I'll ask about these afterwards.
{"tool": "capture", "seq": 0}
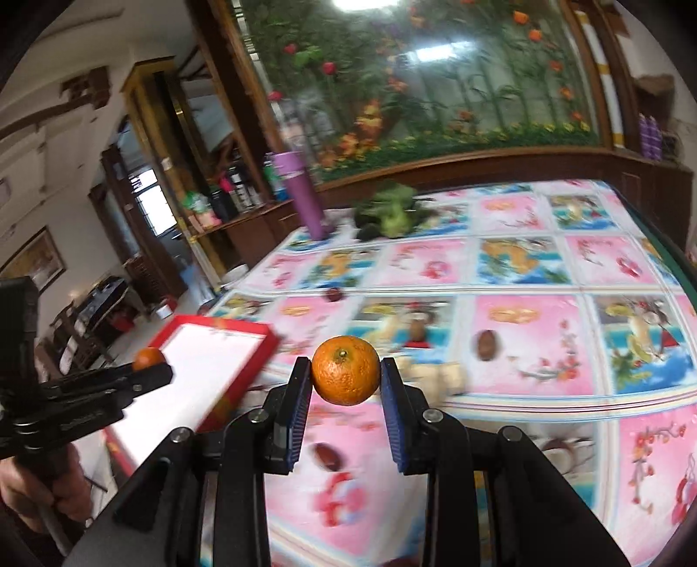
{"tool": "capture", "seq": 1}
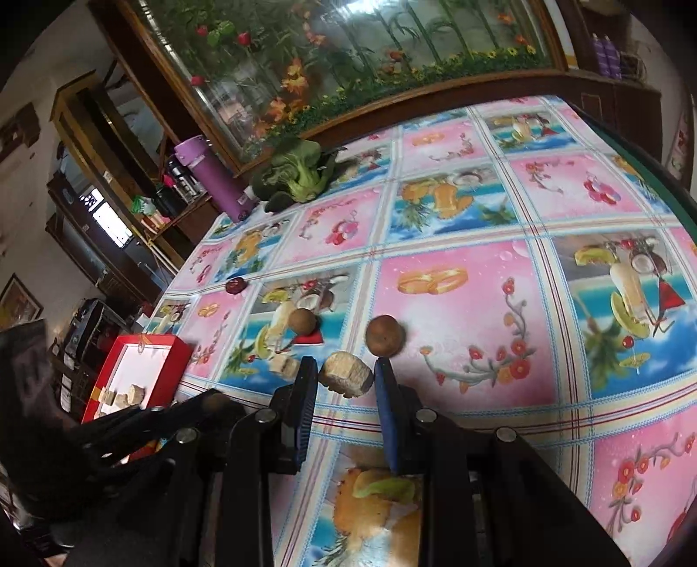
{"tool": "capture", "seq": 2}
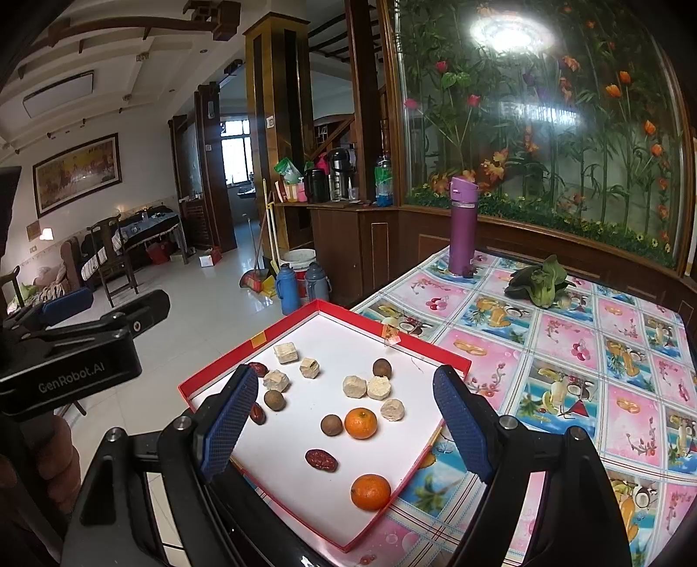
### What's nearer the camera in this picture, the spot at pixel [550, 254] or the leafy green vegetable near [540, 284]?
the leafy green vegetable near [540, 284]

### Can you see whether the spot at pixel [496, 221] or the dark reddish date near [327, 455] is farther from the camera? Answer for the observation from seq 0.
the spot at pixel [496, 221]

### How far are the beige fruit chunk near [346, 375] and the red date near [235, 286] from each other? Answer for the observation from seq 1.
approximately 23.9 cm

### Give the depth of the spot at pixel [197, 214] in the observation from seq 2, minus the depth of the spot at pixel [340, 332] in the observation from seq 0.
315.9 cm

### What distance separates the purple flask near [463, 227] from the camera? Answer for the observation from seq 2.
approximately 53.8 cm

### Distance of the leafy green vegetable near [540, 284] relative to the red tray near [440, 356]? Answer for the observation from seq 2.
approximately 28.2 cm

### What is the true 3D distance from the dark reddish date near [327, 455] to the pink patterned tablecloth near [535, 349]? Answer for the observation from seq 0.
approximately 20.0 cm

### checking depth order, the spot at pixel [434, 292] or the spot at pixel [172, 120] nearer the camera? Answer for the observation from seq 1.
the spot at pixel [434, 292]

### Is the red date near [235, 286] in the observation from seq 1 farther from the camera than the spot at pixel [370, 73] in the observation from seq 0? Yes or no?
no

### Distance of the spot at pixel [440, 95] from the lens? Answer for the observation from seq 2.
approximately 110.1 cm

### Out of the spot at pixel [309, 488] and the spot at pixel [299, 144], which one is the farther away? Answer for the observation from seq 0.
the spot at pixel [299, 144]

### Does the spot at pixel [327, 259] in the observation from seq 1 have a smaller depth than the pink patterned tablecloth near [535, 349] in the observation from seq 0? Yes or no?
no

